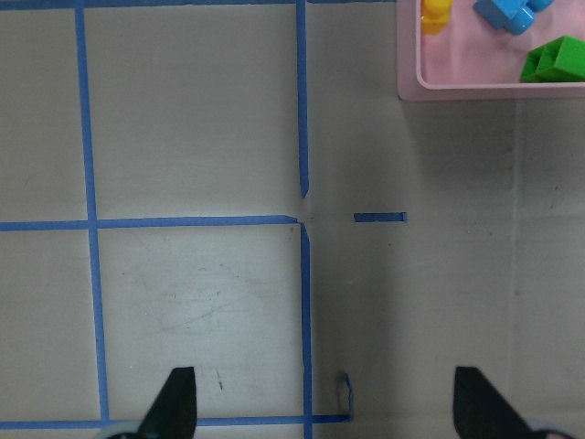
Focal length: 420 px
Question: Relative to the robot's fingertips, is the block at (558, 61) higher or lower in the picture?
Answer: higher

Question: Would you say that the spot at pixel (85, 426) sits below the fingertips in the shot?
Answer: yes

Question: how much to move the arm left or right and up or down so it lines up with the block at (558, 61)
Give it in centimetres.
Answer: 23.6 right and 18.1 up

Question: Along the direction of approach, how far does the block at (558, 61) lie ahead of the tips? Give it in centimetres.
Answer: 26.5

